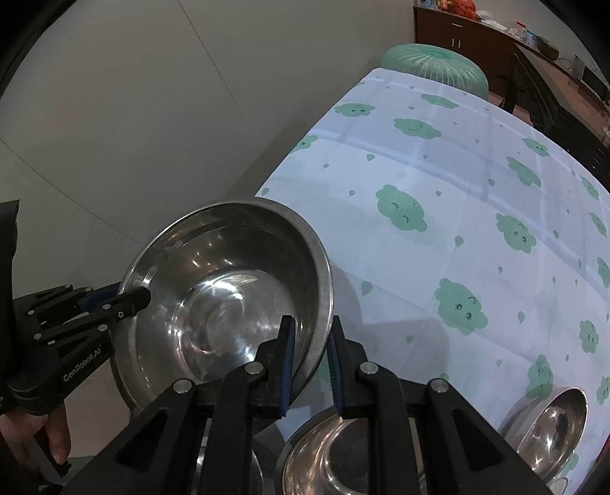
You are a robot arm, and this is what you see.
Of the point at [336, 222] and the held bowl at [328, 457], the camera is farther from the point at [336, 222].
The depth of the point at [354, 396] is 2.6 inches.
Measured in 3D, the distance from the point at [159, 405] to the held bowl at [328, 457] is 7.9 inches.
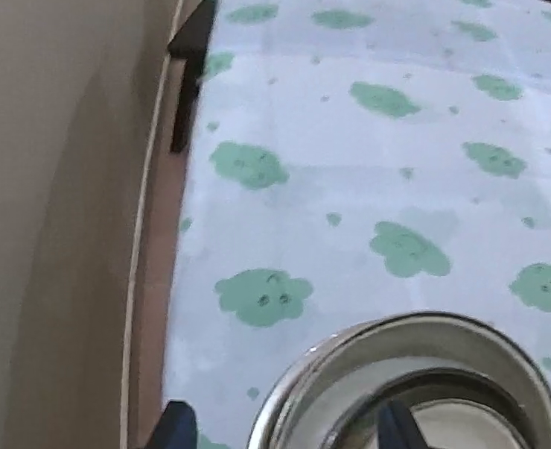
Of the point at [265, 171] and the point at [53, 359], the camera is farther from the point at [53, 359].
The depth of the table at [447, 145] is 16.3 inches.
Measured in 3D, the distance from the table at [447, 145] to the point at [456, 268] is 5.3 inches.
